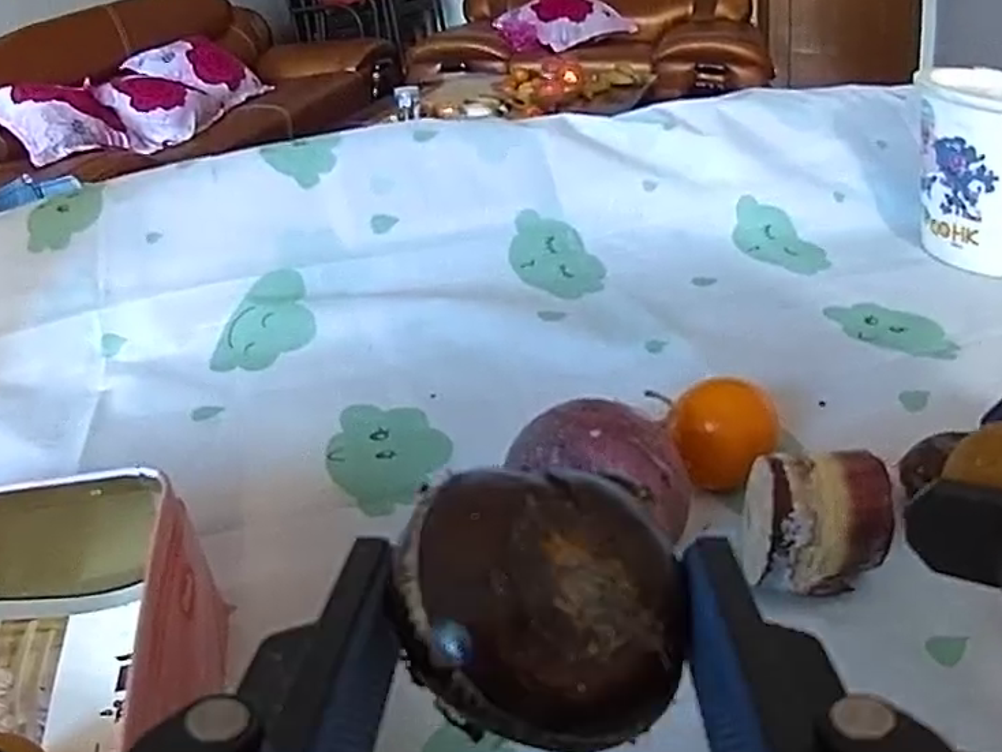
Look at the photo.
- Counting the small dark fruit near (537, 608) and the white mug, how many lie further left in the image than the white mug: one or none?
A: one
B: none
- A
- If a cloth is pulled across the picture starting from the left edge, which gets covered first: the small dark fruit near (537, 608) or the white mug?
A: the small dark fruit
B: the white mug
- A
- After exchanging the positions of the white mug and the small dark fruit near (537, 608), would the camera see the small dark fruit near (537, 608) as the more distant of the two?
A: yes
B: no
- A
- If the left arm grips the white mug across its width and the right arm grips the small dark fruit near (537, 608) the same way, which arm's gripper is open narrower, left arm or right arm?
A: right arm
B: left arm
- A
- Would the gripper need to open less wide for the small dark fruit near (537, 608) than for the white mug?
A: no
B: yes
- B
